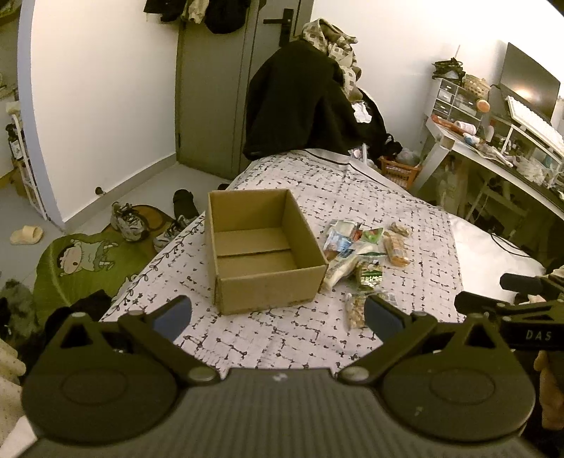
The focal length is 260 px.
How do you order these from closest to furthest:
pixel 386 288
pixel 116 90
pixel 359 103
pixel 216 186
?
pixel 386 288 → pixel 359 103 → pixel 116 90 → pixel 216 186

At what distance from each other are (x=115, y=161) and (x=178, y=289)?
117.5cm

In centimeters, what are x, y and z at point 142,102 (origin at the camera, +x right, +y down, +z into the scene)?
(-76.2, -73.6, 117.9)

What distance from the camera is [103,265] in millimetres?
926

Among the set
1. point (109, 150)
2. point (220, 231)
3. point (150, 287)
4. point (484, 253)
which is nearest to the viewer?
point (150, 287)

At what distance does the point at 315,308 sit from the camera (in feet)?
1.360

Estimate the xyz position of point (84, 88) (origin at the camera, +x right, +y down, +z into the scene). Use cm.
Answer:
(-88.5, -66.4, 80.1)

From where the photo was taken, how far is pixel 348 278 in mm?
475

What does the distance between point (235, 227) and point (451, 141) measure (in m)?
0.649

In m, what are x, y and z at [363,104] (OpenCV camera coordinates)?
(0.308, -0.475, 0.836)

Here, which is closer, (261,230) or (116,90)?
(261,230)

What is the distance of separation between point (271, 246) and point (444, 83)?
92.5cm

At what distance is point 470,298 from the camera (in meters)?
0.159

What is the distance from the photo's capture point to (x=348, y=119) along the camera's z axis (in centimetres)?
79.0

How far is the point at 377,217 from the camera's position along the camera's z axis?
626mm

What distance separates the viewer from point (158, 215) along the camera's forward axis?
1219 millimetres

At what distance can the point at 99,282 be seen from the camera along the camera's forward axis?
863 mm

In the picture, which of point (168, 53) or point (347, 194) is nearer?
point (347, 194)

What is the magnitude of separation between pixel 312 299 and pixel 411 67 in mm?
1079

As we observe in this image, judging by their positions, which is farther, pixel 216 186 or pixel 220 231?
pixel 216 186

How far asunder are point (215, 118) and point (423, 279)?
137.6cm

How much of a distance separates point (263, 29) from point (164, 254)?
3.933ft

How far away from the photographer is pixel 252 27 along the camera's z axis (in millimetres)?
1009
